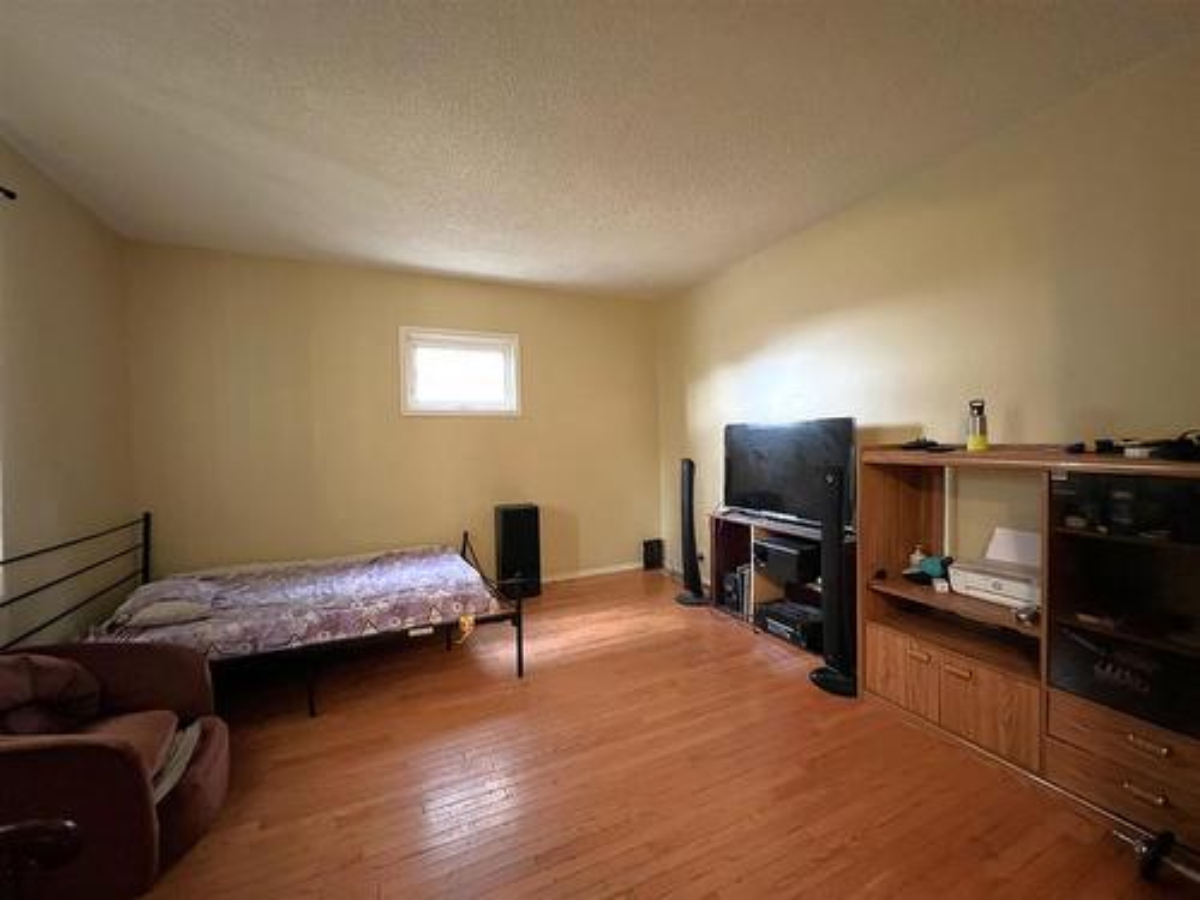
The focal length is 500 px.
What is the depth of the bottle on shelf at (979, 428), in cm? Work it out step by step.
Edge pixels: (978, 398), (978, 452)
True span ≈ 23.3 cm
Span in pixels = 452 - 398 = 54 px
Distance = focal length * true span / span in pixels = 500 * 23.3 / 54 = 215.7 cm
